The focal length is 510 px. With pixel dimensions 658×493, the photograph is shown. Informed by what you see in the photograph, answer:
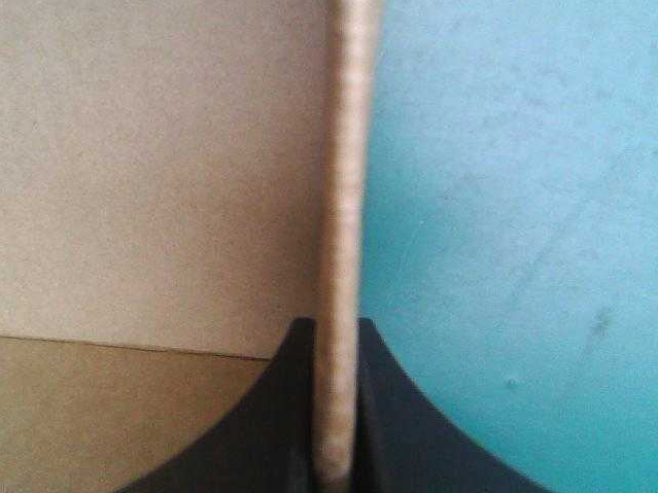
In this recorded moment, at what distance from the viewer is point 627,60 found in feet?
0.501

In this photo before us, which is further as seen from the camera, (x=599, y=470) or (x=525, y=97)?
(x=599, y=470)

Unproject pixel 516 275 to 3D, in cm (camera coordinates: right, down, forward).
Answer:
(6.3, 1.0, 17.3)

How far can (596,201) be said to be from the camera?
0.165m

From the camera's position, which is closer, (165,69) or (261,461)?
(261,461)

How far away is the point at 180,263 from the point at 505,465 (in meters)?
0.133

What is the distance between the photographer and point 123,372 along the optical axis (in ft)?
0.580

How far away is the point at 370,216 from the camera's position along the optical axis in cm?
17.0

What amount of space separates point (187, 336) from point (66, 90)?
0.298 feet

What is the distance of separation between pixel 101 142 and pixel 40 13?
0.138 feet

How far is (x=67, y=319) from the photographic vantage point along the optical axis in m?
0.182

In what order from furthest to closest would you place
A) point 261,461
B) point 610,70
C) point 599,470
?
point 599,470
point 610,70
point 261,461

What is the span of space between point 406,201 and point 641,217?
0.076m

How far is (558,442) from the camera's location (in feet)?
0.624

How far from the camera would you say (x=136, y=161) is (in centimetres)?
16.6

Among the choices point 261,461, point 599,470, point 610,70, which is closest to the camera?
point 261,461

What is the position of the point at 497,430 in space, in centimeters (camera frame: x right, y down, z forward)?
(6.1, 6.7, 19.0)

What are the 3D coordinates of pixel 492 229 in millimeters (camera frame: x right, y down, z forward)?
(54, -6, 169)

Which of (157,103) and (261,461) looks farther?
(157,103)

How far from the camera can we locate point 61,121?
0.537 feet

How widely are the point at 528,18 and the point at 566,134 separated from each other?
3.7cm

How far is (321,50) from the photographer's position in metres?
0.154
